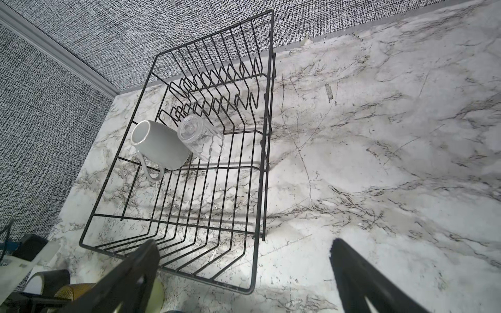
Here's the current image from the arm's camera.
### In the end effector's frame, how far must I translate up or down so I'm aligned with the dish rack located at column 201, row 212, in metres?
0.188 metres down

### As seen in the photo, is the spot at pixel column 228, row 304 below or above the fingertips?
below

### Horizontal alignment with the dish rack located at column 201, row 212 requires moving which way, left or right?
left

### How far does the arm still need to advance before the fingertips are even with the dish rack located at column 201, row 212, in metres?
roughly 0.219 metres

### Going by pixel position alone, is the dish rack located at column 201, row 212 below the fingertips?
no

